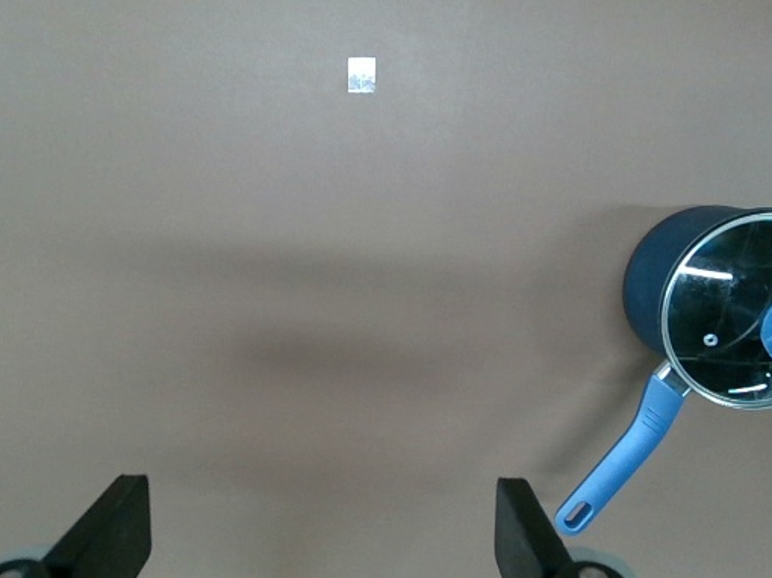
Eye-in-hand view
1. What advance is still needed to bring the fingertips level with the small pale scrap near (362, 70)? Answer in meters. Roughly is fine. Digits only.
0.38
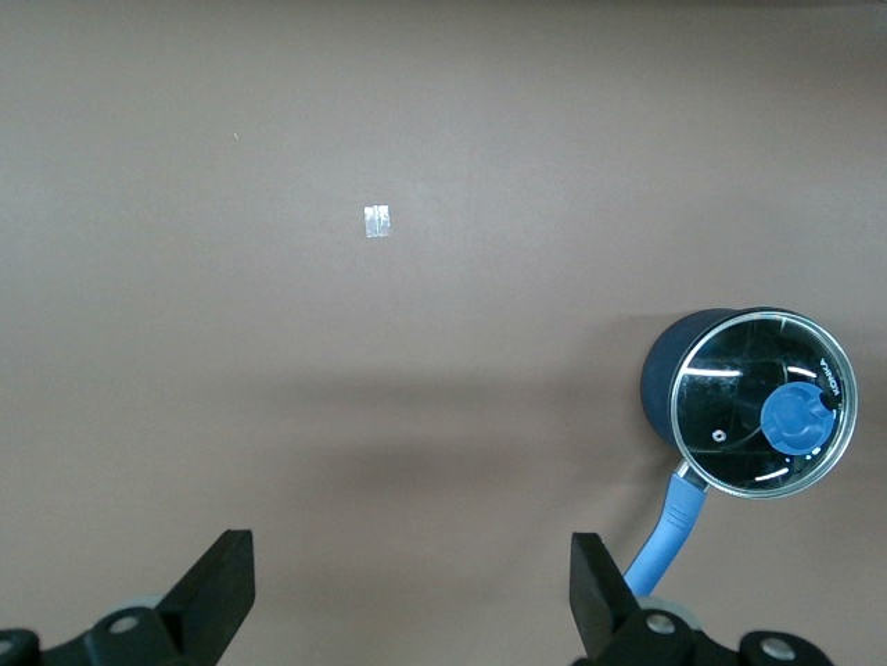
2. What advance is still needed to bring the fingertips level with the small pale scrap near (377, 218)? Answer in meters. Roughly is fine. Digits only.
0.39
